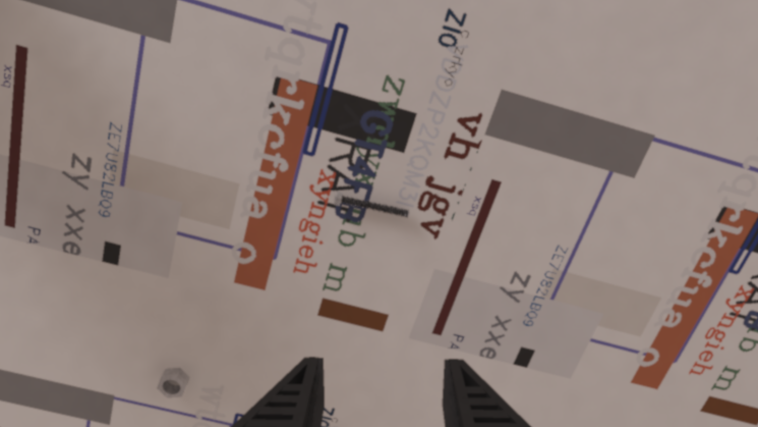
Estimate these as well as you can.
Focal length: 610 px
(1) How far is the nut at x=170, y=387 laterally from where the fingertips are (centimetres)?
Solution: Just about 8.0 centimetres left.
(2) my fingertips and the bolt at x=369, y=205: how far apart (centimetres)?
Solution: 7.9 centimetres, roughly.
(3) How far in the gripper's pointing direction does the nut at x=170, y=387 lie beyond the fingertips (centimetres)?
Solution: The nut at x=170, y=387: 8.1 centimetres.
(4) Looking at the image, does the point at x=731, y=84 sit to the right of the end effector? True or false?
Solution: True.
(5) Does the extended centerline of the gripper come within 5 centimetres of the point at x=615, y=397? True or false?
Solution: False.
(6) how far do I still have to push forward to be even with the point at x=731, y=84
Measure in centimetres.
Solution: Estimated 8.1 centimetres.
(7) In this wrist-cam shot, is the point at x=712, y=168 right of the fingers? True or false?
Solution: True.
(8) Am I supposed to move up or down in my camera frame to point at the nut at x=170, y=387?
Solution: Down from the camera's view.
